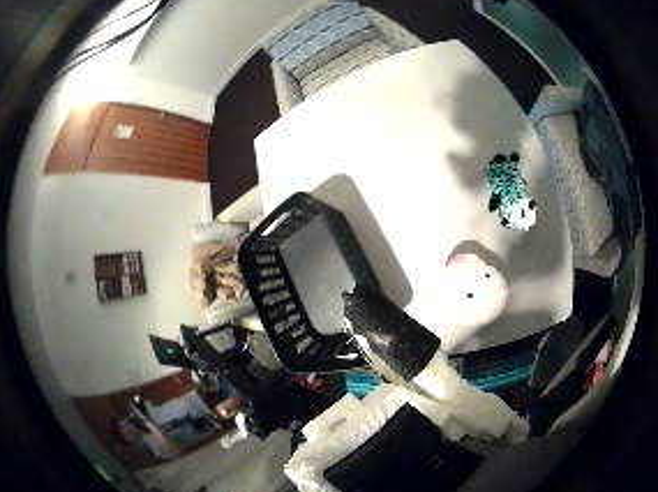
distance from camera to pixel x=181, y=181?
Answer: 2.04m
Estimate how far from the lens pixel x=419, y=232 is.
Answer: 0.35m
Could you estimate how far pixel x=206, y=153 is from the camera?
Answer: 2.43m
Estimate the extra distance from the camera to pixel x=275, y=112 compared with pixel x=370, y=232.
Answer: 1.28m
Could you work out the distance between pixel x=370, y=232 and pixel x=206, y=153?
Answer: 3.43m
